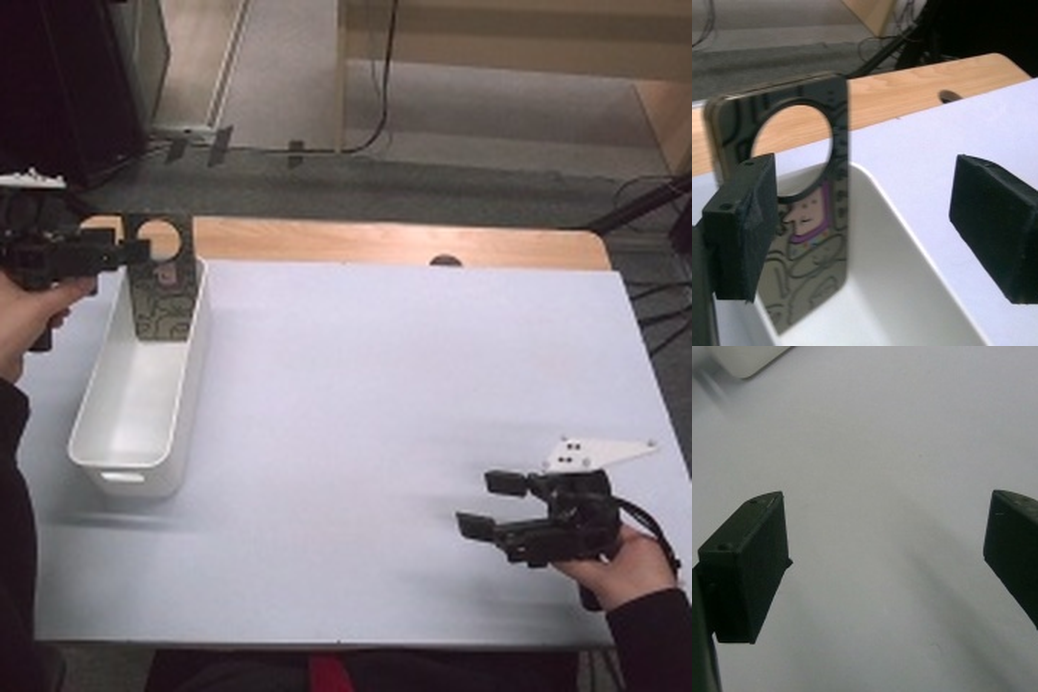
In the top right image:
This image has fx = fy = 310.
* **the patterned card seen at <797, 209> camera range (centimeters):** 17.1
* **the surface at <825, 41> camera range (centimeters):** 173.3
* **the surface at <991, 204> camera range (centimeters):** 9.0
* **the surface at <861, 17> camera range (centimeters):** 200.8
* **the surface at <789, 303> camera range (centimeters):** 20.1
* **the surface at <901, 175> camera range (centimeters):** 35.2
